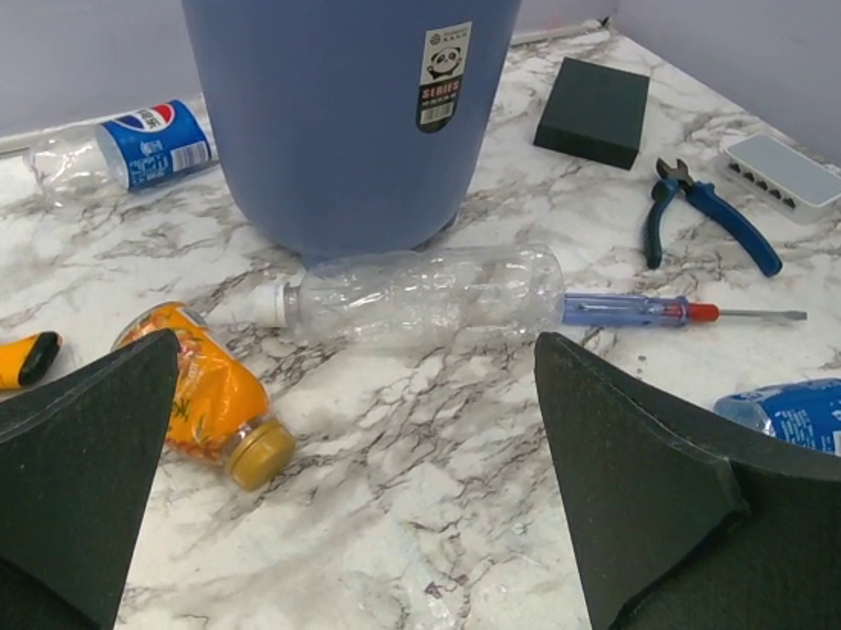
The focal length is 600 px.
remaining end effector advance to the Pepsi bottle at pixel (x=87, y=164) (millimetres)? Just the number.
312

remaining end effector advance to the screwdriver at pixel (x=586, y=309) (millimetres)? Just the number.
182

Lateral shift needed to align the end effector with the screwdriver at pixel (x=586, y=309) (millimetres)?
158 right

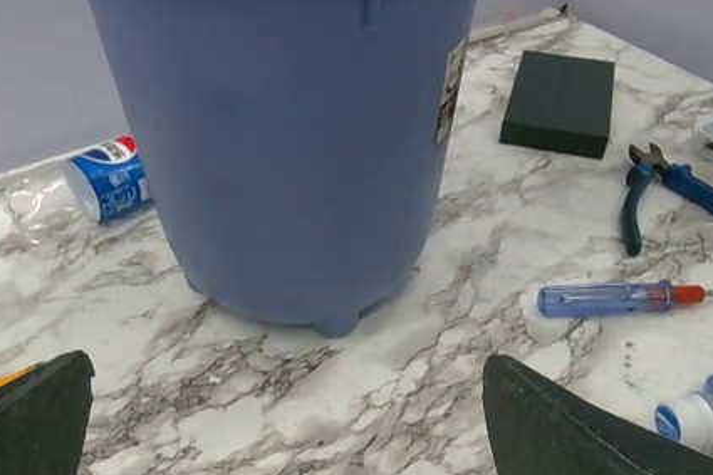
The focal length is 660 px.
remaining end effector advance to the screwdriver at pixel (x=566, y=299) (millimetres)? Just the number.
223

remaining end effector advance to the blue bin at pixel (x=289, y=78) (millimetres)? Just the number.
194

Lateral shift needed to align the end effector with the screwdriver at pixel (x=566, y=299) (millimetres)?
192 right

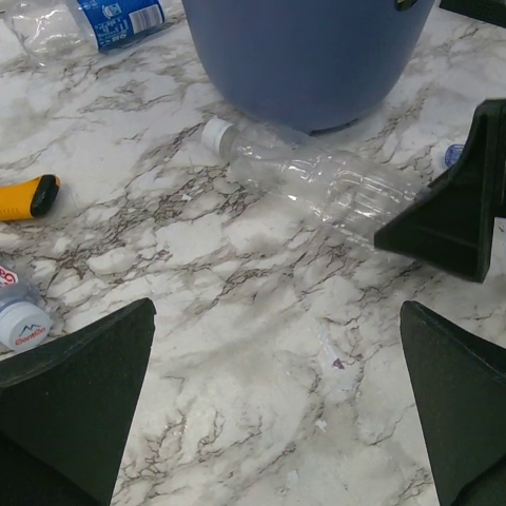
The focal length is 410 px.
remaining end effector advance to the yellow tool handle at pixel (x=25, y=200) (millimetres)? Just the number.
173

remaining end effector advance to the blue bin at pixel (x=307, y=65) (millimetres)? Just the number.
221

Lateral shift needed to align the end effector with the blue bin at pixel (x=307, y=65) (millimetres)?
16 right

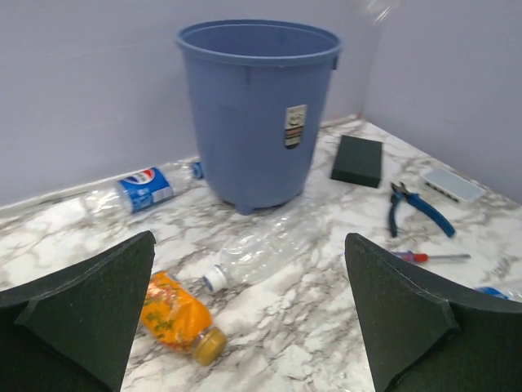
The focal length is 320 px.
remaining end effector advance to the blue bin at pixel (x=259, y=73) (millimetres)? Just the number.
287

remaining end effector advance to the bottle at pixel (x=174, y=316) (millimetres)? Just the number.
49

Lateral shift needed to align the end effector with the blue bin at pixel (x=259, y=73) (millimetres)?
2 right

